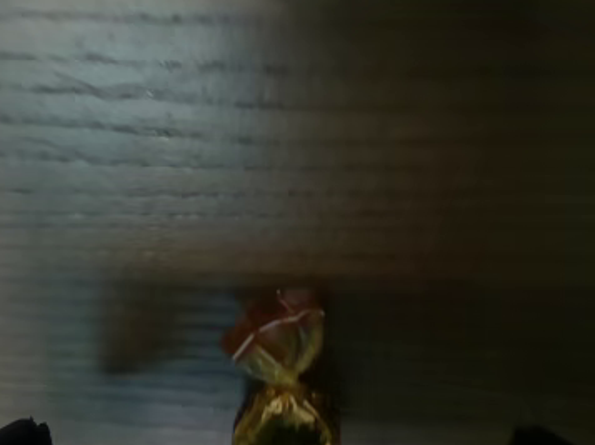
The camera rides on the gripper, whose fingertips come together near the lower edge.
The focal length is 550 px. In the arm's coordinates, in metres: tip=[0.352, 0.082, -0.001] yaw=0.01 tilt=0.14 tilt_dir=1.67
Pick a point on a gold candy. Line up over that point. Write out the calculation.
Gold candy: pixel (284, 412)
Where the gripper would land: (287, 426)
Offset right in the picture ≈ 0.000 m
Offset up in the picture ≈ 0.003 m
Picture right, in the arm's axes = (cos(yaw), sin(yaw)) = (cos(0.01), sin(0.01)) = (1.000, 0.010)
Picture up, in the arm's axes = (-sin(yaw), cos(yaw)) = (-0.010, 1.000)
Move = offset right · picture right + offset up · picture up = 0.000 · (1.000, 0.010) + 0.003 · (-0.010, 1.000) = (0.000, 0.003) m
Target = tip + move = (0.352, 0.082) + (0.000, 0.003) = (0.352, 0.085) m
Distance to move = √(0.000² + 0.003²) = 0.003 m
Lined up before moving (within 0.02 m)? 0.003 < 0.02, so yes
